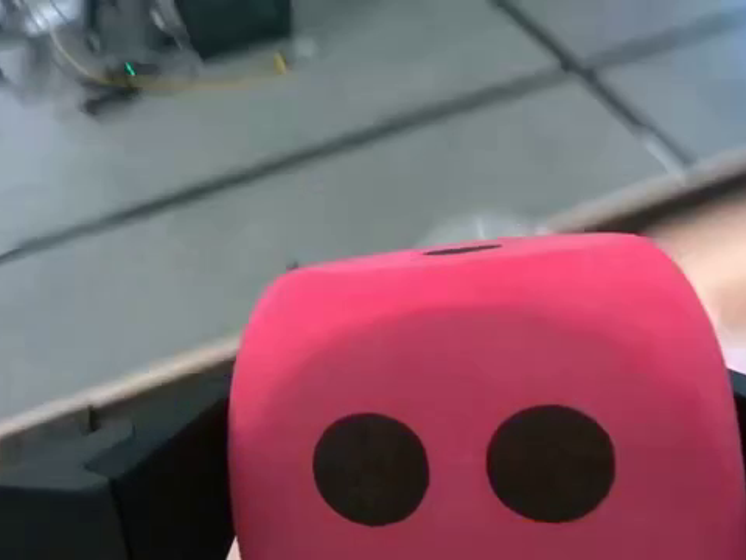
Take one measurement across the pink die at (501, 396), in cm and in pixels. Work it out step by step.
Actual size ~ 7.3 cm
Opposite edges: (232, 396), (731, 396)
Size in pixels = 731 - 232 = 499 px
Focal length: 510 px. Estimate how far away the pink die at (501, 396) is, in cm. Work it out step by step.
Depth = focal length * actual size / size in pixels = 510 * 7.3 / 499 = 7.5 cm
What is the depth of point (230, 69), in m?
2.36
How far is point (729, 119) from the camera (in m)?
1.80
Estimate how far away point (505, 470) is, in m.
0.07
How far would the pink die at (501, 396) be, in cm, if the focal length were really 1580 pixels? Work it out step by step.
Depth = focal length * actual size / size in pixels = 1580 * 7.3 / 499 = 23.1 cm
